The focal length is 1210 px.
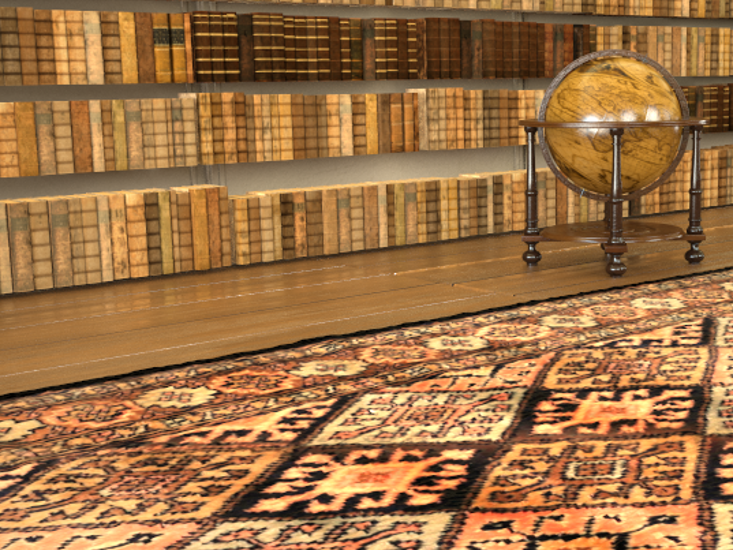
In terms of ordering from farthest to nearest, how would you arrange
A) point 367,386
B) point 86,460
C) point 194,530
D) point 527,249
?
point 527,249 > point 367,386 > point 86,460 > point 194,530

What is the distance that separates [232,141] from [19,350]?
3088 mm

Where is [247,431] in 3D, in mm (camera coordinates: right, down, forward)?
(-422, 563, 4385)

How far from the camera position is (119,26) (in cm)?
816

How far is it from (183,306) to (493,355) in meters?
2.31

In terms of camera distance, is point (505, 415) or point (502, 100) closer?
point (505, 415)

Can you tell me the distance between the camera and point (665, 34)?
11284 millimetres

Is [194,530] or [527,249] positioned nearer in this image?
[194,530]

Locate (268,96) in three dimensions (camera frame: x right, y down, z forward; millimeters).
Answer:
(-699, -1286, 8849)

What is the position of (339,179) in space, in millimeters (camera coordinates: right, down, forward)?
(-217, -779, 9967)

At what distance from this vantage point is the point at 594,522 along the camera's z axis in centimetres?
335

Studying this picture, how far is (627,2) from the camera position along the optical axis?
1092 cm

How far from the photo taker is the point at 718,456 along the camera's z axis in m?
3.87

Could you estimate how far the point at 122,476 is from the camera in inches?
155

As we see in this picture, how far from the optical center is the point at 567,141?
7.78 metres

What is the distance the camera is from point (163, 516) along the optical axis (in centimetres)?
357

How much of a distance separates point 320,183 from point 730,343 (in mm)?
4922

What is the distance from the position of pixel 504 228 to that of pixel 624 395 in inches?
205

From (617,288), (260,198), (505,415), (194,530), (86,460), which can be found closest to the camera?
(194,530)

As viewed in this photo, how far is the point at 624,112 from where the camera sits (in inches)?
298

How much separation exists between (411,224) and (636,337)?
3.68m

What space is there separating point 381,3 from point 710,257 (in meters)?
3.17

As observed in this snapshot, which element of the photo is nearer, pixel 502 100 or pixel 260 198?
pixel 260 198
